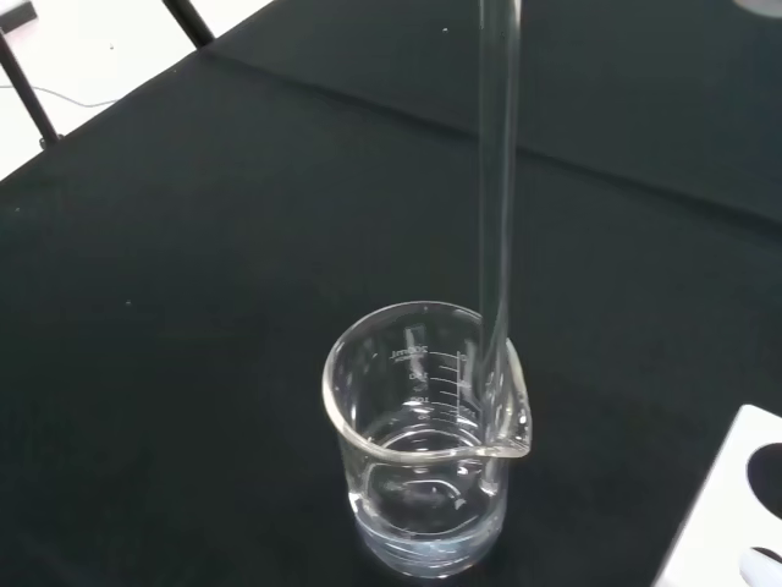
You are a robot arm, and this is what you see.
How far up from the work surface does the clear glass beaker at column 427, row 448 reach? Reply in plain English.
It's 0.095 metres tall.
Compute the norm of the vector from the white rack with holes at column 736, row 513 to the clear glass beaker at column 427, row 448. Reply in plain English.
About 0.126 metres apart.
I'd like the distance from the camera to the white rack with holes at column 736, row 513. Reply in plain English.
Approximately 0.225 metres.
